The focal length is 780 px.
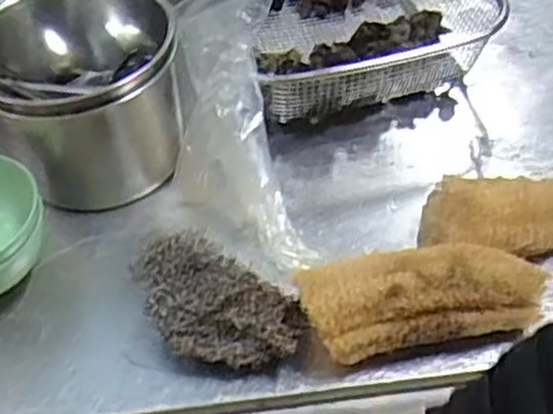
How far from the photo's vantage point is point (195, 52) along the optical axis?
1.882ft

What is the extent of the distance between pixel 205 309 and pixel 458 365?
0.547ft

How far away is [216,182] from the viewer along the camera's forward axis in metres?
0.61

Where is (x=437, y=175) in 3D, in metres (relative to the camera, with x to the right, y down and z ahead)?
(0.130, -0.026, 0.629)

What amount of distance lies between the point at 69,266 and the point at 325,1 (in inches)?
14.94

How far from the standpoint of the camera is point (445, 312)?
1.577ft

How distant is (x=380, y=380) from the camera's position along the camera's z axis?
50.2 centimetres

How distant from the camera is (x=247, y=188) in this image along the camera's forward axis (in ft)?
1.89

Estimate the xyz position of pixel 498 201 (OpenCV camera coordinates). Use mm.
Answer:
(149, -4, 524)

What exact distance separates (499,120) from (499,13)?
3.53 inches

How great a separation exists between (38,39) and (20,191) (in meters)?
0.12

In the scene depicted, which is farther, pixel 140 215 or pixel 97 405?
pixel 140 215

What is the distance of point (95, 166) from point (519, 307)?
0.33m

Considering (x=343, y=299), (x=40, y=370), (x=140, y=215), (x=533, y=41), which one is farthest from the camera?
(x=533, y=41)

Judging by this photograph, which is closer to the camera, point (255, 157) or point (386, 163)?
point (255, 157)

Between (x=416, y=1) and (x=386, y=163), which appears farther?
(x=416, y=1)

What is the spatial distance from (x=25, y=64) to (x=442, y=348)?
38.0 cm

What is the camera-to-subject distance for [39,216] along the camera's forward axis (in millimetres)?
559

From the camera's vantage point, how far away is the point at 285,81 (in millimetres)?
610

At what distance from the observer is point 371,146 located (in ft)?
2.15

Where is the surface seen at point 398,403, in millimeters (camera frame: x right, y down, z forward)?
(78, 125, 496)

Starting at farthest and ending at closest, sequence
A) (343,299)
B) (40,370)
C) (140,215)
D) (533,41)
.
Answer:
(533,41)
(140,215)
(40,370)
(343,299)

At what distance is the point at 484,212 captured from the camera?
520mm
